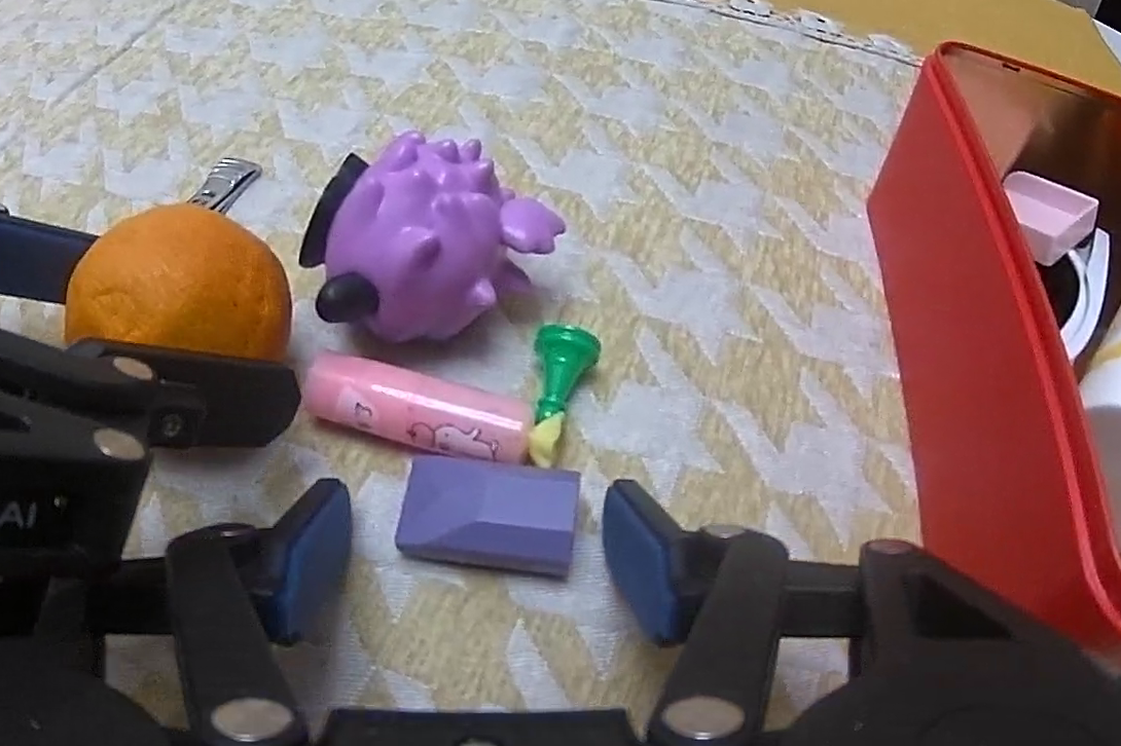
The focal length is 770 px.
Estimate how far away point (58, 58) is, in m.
0.303
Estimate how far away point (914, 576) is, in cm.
7.9
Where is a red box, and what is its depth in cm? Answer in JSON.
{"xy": [1013, 508], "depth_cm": 12.3}
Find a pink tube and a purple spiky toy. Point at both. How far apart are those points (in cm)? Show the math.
Pink tube: at (402, 406), depth ≈ 17.1 cm
Purple spiky toy: at (413, 234), depth ≈ 16.7 cm
Offset across the image ≈ 3.8 cm
Depth offset = 17.1 - 16.7 = 0.4 cm
Distance = √(offset across the image² + depth offset²) = √(3.8² + 0.4²) = 3.8 cm
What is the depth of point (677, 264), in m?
0.219
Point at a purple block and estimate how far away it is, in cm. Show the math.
Location: (471, 512)
Edge pixels: (404, 503), (574, 525)
Size in pixels = √((574 - 404)² + (525 - 503)²) = 171 px
Real size ≈ 3.6 cm
Distance from the camera = focal length · real size / size in pixels = 770 · 3.6 / 171 = 16.2 cm
